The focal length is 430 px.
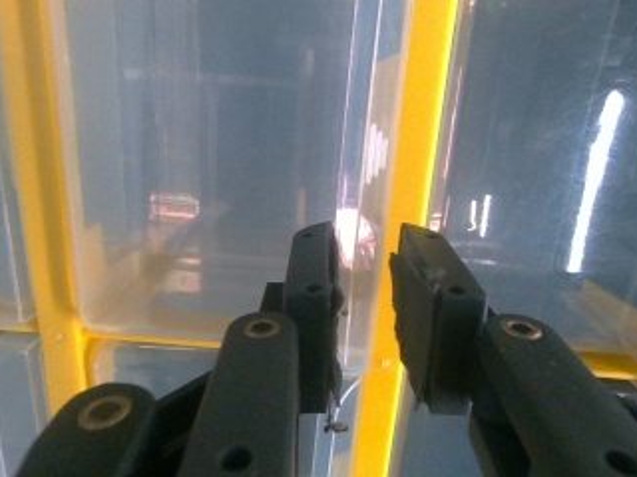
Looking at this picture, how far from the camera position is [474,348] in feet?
0.227

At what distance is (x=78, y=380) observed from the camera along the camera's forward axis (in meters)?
0.109

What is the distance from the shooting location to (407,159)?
8.8 centimetres

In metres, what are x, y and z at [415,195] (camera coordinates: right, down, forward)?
(0.020, -0.009, 0.090)

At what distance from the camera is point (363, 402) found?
0.106 meters

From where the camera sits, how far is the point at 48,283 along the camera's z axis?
98 millimetres

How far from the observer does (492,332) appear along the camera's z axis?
2.54 inches

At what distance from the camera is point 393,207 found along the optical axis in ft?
0.296

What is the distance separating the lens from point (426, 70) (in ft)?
0.270

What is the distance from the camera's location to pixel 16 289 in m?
0.100

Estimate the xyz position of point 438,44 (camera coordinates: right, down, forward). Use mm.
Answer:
(23, -37, 81)
